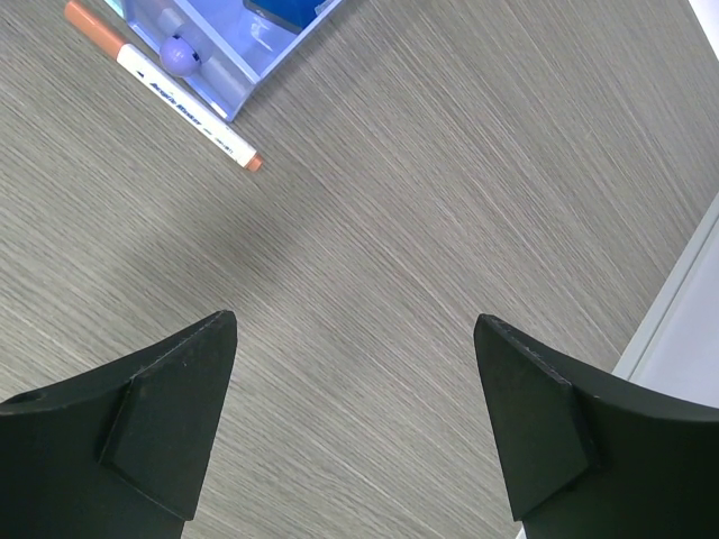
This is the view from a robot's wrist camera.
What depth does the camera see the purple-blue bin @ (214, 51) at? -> 19.7 cm.
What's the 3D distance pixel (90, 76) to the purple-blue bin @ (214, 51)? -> 8.8 cm.
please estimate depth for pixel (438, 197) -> 32.7 cm.
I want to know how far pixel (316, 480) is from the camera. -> 29.6 cm.
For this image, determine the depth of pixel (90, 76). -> 23.5 cm.
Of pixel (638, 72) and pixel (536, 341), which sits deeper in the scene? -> Pixel (638, 72).
